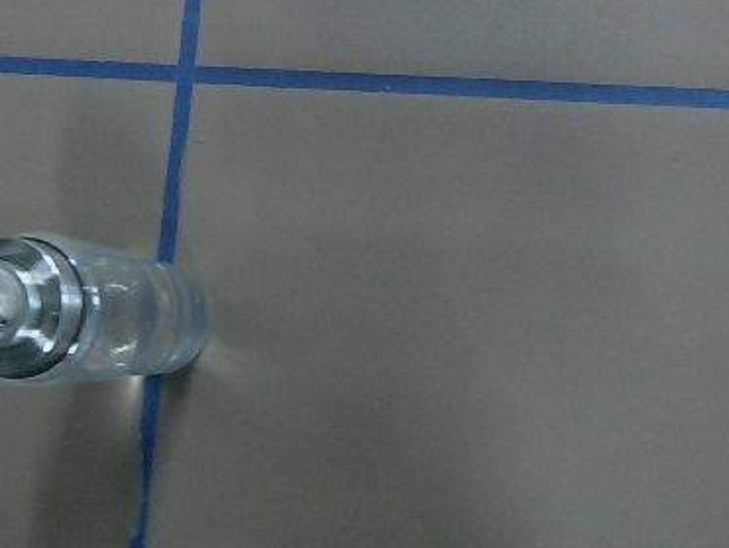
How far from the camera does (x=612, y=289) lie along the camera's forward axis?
0.47 meters

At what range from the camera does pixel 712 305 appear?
0.46m

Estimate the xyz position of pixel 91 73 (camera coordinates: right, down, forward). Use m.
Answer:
(-0.154, -0.113, 0.501)

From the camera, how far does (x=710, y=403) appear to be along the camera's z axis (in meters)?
0.46

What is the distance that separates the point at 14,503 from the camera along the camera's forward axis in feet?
1.62

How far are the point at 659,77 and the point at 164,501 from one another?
34.0cm

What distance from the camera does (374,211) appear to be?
48.1cm

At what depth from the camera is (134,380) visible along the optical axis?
491mm

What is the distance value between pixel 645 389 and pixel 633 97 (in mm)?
149

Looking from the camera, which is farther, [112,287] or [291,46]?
[291,46]

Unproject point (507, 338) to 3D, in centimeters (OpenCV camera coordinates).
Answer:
(7.3, 3.3, 47.2)

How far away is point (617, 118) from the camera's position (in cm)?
47.0

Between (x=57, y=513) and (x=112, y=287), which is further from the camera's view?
(x=57, y=513)

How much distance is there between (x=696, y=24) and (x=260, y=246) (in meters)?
0.26

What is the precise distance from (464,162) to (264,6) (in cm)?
14.1

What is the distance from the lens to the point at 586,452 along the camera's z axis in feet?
1.53

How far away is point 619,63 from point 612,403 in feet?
0.57

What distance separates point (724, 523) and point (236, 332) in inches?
10.23

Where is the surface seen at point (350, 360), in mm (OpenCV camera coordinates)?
(-7, 45, 479)

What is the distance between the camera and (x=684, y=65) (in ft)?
1.53
